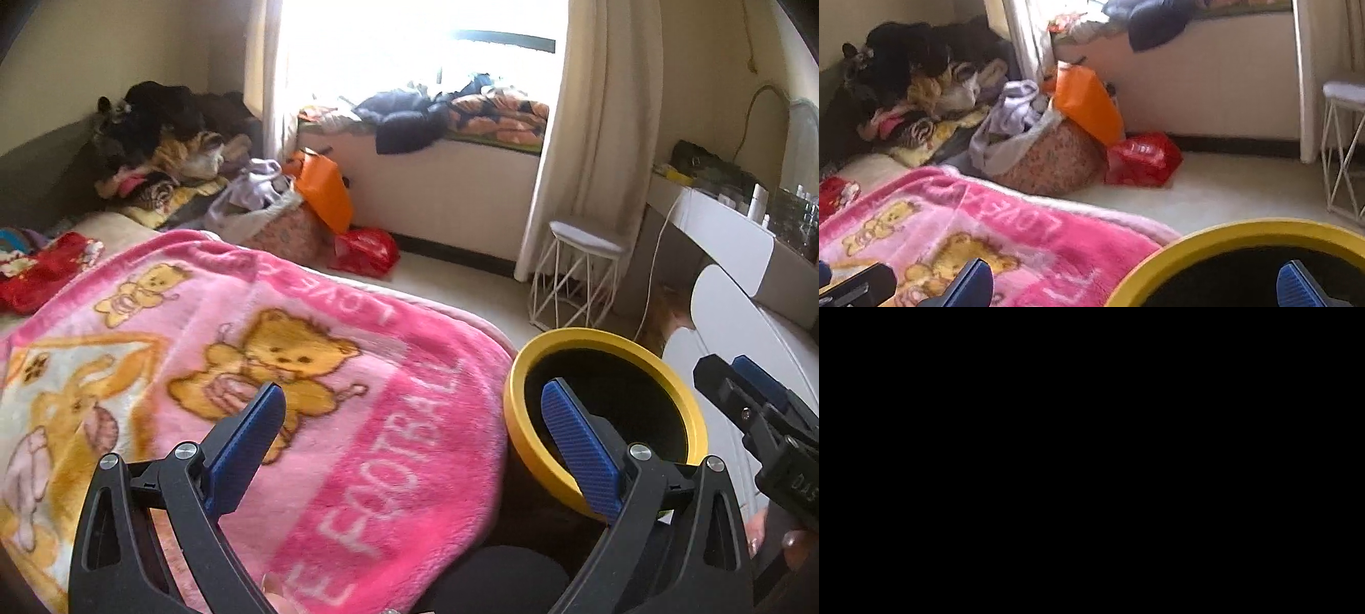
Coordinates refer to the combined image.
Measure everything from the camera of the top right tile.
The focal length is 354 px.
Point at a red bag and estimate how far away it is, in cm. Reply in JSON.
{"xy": [1144, 155], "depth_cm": 160.0}
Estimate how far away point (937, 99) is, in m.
1.621
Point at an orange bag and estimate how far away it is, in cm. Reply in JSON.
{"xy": [1086, 100], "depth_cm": 160.8}
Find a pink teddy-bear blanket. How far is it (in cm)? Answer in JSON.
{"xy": [999, 249], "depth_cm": 45.5}
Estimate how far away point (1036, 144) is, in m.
1.531
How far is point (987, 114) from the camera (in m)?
1.786
